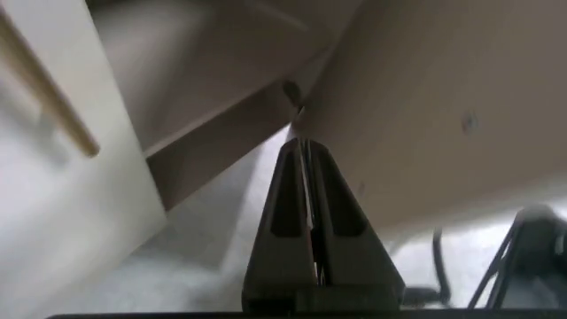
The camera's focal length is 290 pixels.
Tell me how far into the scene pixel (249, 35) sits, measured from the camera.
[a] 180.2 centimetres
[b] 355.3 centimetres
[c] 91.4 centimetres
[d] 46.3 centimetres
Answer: [d] 46.3 centimetres
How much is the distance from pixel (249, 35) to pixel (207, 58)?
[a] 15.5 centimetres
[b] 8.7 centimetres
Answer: [b] 8.7 centimetres
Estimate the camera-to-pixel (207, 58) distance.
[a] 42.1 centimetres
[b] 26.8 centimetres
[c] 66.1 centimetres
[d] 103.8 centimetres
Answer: [a] 42.1 centimetres
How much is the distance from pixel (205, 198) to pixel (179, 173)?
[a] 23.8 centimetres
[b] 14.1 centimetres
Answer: [b] 14.1 centimetres
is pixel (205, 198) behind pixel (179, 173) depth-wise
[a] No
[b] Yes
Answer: [b] Yes
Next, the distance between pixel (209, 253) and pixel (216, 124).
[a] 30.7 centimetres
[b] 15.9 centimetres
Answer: [a] 30.7 centimetres
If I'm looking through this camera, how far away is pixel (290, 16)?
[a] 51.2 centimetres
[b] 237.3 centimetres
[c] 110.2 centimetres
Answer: [a] 51.2 centimetres
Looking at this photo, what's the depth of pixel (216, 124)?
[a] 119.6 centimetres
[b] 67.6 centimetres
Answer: [b] 67.6 centimetres
